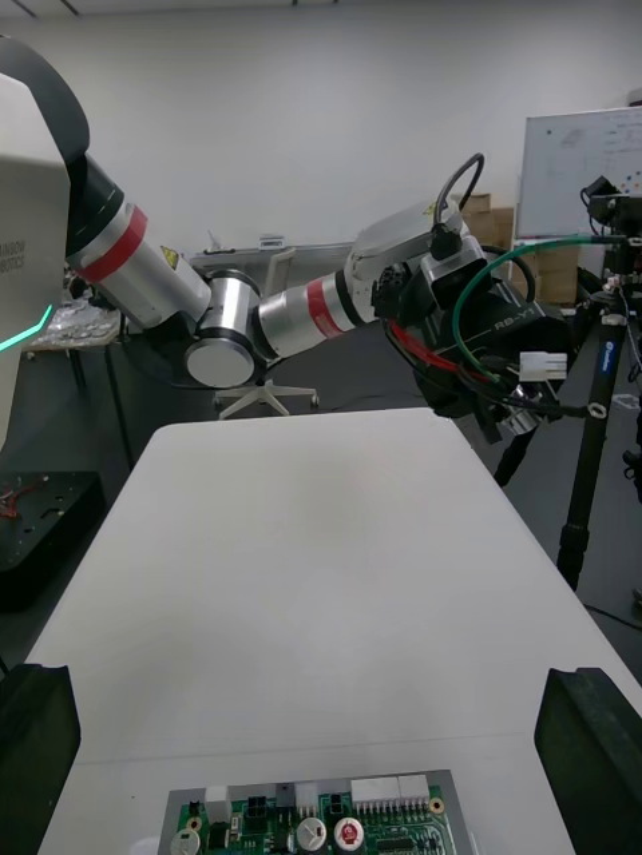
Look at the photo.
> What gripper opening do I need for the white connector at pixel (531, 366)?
Roughly 2.1 cm.
